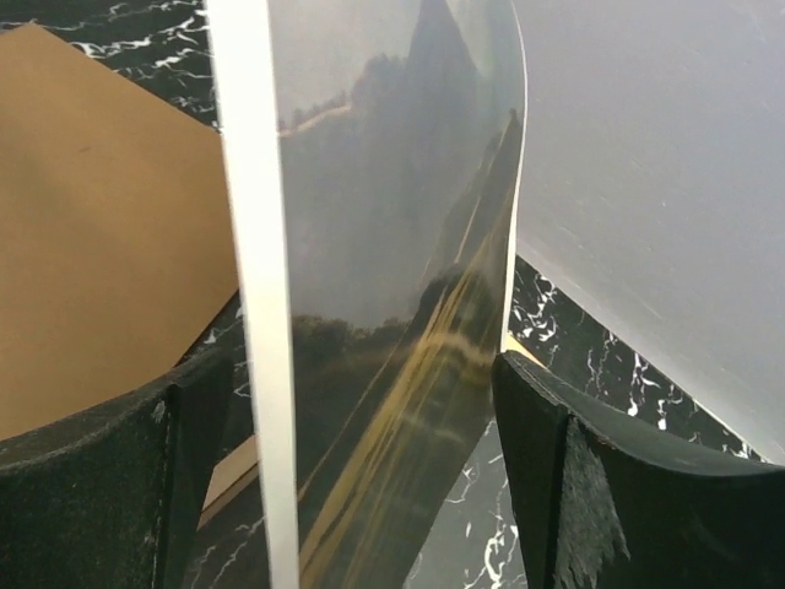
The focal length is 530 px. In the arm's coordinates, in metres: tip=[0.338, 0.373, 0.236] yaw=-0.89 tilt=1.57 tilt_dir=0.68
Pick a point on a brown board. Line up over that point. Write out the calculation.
Brown board: at (52, 281)
Where the gripper would land: (238, 559)
Error right in the picture: about -0.150 m
Error up in the picture: about 0.155 m
Picture right, in the arm's axes = (cos(yaw), sin(yaw)) = (cos(-0.89), sin(-0.89)) = (0.629, -0.777)
Picture up, in the arm's axes = (-sin(yaw), cos(yaw)) = (0.777, 0.629)
Move = error right * picture right + error up * picture up = -0.150 * (0.629, -0.777) + 0.155 * (0.777, 0.629) = (0.026, 0.214) m
Target = tip + move = (0.338, 0.373) + (0.026, 0.214) = (0.364, 0.587) m
Distance to move = sqrt(0.026^2 + 0.214^2) = 0.216 m
Lined up to begin with (within 0.02 m)? 0.216 >= 0.02, so no
